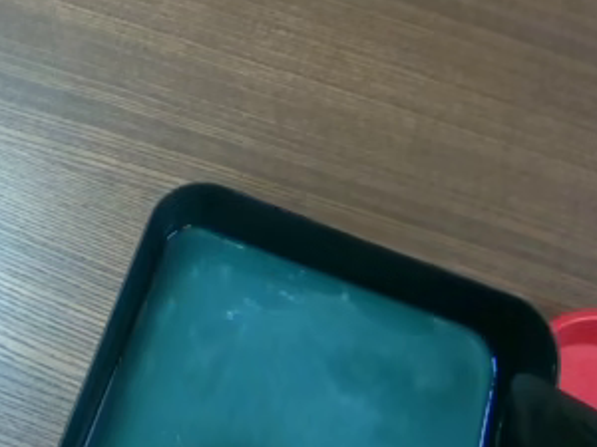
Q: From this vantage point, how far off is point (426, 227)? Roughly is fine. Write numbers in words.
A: Three hundred fifty-four millimetres
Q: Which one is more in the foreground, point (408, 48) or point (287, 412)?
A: Point (287, 412)
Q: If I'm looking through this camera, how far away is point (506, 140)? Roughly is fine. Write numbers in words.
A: Three hundred eighty-four millimetres
